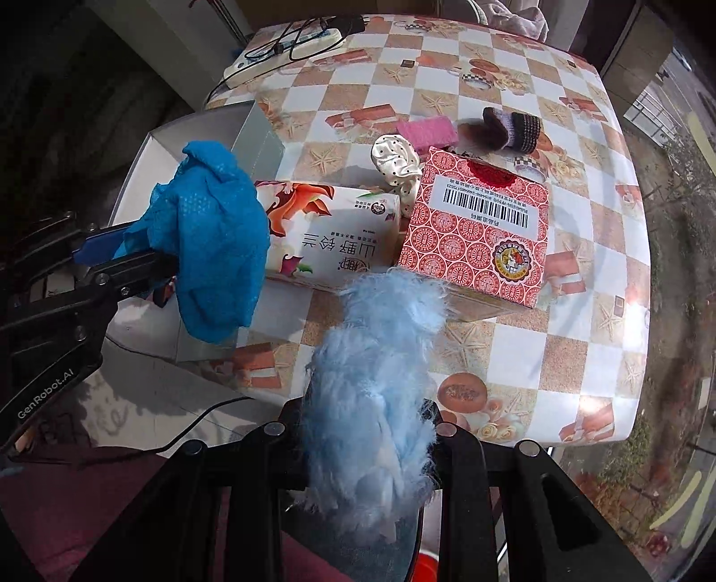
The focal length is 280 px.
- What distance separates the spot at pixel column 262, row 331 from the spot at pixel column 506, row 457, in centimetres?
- ~27.6 cm
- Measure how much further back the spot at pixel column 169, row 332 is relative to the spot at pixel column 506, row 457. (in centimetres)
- ~24.2 cm
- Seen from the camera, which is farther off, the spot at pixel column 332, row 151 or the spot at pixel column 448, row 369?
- the spot at pixel column 332, row 151
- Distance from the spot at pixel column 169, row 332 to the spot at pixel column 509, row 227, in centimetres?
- ~39.3 cm
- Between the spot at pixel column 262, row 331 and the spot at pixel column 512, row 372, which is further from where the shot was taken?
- the spot at pixel column 262, row 331
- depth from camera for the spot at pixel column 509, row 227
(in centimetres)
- ~12.6 cm
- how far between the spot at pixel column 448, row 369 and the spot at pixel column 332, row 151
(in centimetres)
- ~29.2 cm
